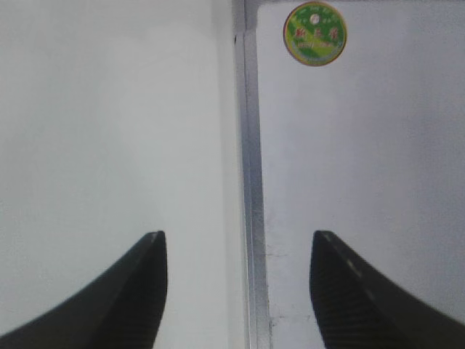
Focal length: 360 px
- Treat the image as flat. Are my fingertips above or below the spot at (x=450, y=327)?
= Above.
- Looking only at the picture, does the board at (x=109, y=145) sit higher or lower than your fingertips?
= Higher.
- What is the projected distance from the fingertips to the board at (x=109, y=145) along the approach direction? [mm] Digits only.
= 178
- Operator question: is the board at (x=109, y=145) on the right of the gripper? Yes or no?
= No.
